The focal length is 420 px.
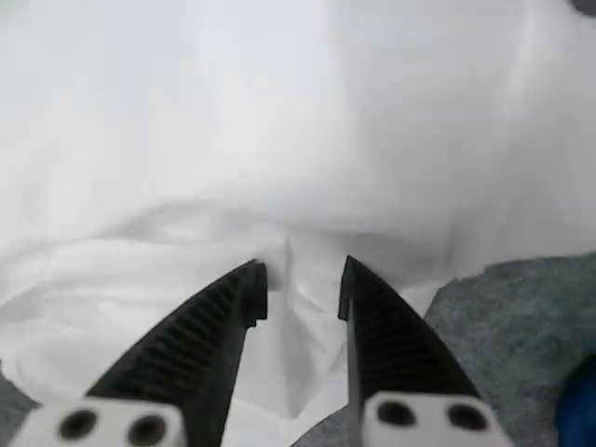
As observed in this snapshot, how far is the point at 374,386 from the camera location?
83 millimetres

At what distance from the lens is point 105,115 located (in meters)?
0.12

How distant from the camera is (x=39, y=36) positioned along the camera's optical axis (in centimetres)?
10.7

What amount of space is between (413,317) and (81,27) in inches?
4.27

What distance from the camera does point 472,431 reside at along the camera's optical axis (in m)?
0.07

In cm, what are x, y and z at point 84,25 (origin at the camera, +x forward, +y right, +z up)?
(10.5, -5.1, 4.8)

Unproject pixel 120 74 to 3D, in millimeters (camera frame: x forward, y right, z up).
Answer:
(110, -45, 38)

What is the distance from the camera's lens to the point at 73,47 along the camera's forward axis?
10.7cm

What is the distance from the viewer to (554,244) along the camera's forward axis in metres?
0.13

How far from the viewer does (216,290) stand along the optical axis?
113 mm

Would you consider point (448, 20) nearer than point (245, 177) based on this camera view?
Yes

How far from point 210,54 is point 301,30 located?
2.3cm

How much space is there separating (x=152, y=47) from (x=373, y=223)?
78mm

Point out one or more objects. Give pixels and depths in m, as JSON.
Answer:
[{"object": "white shirt", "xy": [280, 112], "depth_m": 0.113}]

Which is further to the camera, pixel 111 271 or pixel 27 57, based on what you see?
pixel 111 271

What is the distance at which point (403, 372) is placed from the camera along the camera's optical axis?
8.7 cm
